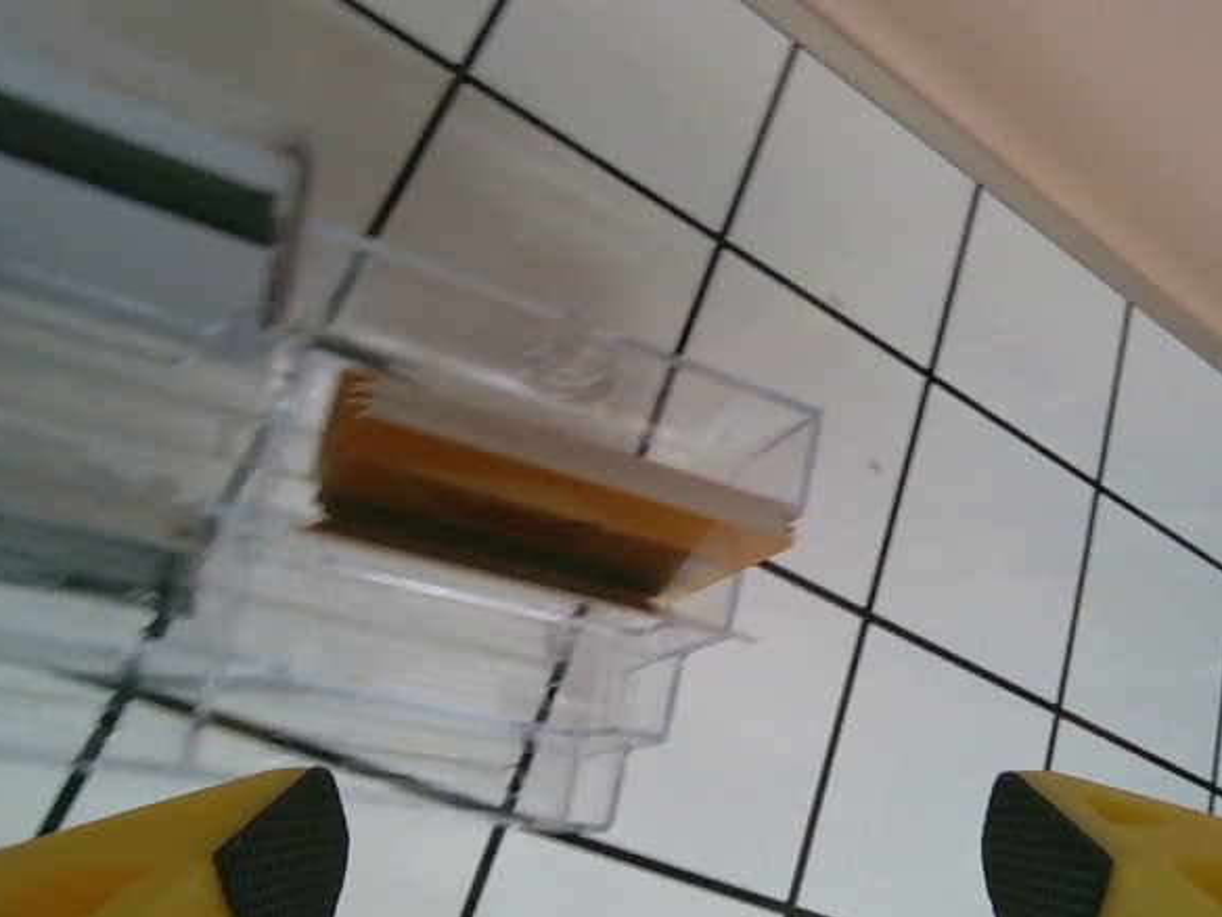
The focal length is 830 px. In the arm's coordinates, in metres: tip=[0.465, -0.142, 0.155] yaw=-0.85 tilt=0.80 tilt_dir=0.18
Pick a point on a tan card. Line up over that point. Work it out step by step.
Tan card: pixel (536, 503)
Going straight down, the gripper lands at: (411, 732)
Gap right in the image: about 0.005 m
Gap up in the image: about 0.047 m
Image right, in the arm's axes = (cos(yaw), sin(yaw)) = (cos(-0.85), sin(-0.85)) = (0.660, -0.751)
Image up, in the arm's axes = (-sin(yaw), cos(yaw)) = (0.751, 0.660)
Move = gap right * image right + gap up * image up = 0.005 * (0.660, -0.751) + 0.047 * (0.751, 0.660) = (0.039, 0.027) m
Goal = tip + move = (0.465, -0.142) + (0.039, 0.027) = (0.504, -0.115) m
Distance to move = sqrt(0.039^2 + 0.027^2) = 0.047 m
Lined up to begin with (within 0.02 m)? 0.047 >= 0.02, so no
